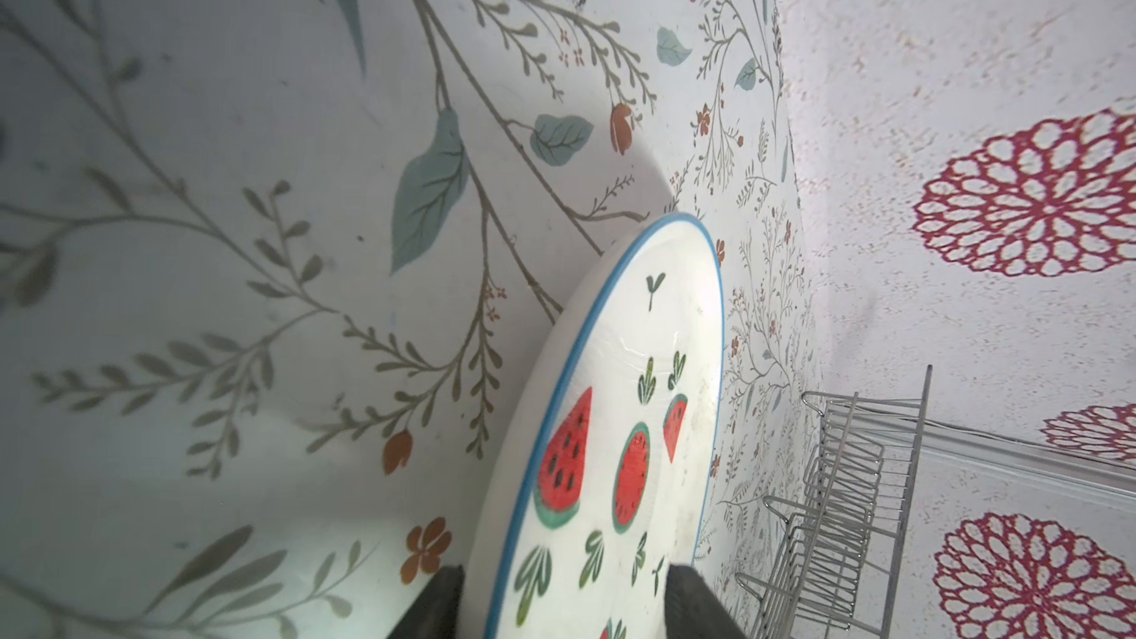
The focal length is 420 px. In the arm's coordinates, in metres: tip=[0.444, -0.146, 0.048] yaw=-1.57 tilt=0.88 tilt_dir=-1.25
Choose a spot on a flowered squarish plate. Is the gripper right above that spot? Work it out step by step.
Flowered squarish plate: at (595, 497)
Going straight down, the gripper lands at: (442, 512)
Error right in the image ≈ 0.060 m
Error up in the image ≈ -0.019 m (as if seen from straight overhead; perspective puts the point's pixel above the landing spot)
Image right, in the arm's axes = (cos(yaw), sin(yaw)) = (cos(-1.57), sin(-1.57)) = (0.001, -1.000)
Image up, in the arm's axes = (-sin(yaw), cos(yaw)) = (1.000, 0.001)
Move = error right × image right + error up × image up = 0.060 × (0.001, -1.000) + (-0.019) × (1.000, 0.001) = (-0.019, -0.060) m
New position = tip + move = (0.444, -0.146) + (-0.019, -0.060) = (0.425, -0.206) m
Length of the move = √((-0.019)² + (-0.060)²) = 0.063 m
Lined up (within 0.02 m)? 0.063 ≥ 0.02, so no
